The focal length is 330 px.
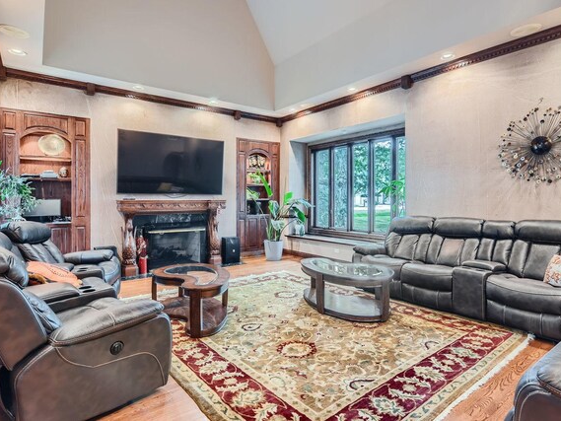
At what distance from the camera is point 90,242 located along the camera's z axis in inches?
223

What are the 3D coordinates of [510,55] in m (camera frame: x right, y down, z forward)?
(2.91, -1.96, 4.14)

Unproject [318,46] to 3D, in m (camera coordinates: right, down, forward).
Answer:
(0.71, -2.99, 6.10)

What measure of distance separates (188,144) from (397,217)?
411 cm

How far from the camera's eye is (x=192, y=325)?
3.17 m

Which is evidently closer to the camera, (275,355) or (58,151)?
(275,355)

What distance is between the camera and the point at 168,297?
175 inches

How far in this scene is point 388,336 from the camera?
3.11 m

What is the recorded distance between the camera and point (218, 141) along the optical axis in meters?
6.87

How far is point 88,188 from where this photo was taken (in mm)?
5635

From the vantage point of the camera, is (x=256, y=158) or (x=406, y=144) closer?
(x=406, y=144)

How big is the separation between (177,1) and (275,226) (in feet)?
14.8

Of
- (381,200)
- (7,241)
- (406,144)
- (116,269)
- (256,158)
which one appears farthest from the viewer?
(256,158)

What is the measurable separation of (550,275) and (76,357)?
4081 mm

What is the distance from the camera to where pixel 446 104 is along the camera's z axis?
4.81 m

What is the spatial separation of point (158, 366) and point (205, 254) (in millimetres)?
4659

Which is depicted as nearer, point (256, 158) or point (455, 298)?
point (455, 298)

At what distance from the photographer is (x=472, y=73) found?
452 cm

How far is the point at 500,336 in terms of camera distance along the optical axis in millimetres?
3117

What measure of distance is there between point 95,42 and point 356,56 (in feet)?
13.4

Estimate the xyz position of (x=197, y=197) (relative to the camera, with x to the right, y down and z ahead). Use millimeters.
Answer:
(-1655, -258, 6763)

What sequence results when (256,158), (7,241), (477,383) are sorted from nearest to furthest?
1. (477,383)
2. (7,241)
3. (256,158)

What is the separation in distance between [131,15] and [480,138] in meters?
5.67
